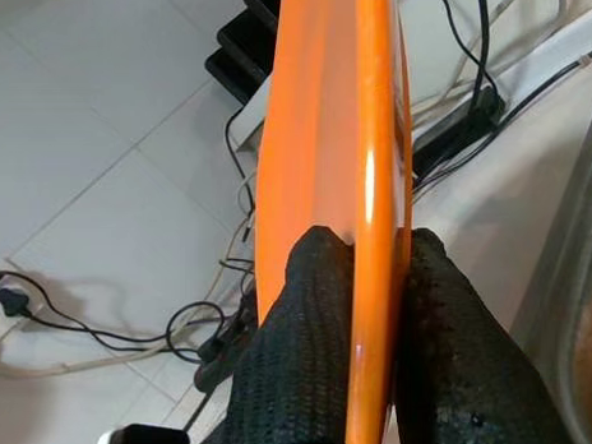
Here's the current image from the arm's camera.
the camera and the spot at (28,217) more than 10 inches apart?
yes
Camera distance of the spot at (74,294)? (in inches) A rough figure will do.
about 30 inches
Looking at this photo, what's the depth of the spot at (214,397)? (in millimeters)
about 677 millimeters
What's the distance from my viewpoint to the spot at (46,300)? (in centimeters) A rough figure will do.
about 74 centimeters
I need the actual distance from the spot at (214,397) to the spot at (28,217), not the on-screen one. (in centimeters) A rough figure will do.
about 38 centimeters
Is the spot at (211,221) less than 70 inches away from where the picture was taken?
yes
